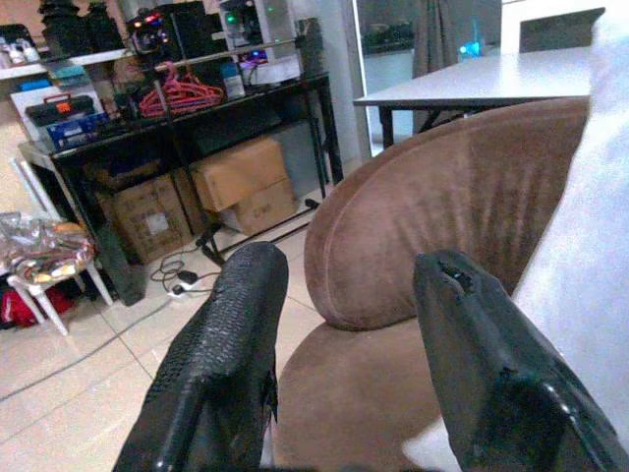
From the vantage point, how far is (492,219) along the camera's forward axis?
69.0 centimetres

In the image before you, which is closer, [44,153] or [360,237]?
[360,237]

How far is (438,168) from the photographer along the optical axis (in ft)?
2.375

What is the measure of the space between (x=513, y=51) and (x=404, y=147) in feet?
2.671

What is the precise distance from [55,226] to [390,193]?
57.92 inches

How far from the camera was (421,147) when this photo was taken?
29.33 inches

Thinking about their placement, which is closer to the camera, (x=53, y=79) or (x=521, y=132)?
(x=521, y=132)

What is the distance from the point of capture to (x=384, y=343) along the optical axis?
720mm

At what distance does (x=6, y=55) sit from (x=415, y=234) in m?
2.080

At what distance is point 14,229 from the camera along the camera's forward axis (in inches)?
58.98

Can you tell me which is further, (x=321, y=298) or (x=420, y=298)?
(x=321, y=298)

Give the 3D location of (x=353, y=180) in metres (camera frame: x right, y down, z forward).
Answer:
(0.067, -0.109, 0.765)

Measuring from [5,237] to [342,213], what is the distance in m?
1.408

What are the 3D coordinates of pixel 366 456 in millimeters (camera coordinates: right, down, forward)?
(63, 289, 524)

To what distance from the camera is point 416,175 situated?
0.729 meters

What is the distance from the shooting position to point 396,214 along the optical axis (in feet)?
2.385

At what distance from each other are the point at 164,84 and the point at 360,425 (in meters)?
1.468

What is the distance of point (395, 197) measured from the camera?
2.387 ft

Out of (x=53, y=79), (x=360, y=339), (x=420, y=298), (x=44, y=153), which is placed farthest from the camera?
(x=53, y=79)

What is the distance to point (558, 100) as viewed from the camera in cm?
68.3

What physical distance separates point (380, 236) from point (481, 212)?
0.180 m

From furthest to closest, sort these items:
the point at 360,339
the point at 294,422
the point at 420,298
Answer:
the point at 360,339
the point at 294,422
the point at 420,298

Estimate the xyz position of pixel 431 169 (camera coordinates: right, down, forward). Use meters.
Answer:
(0.207, -0.124, 0.726)
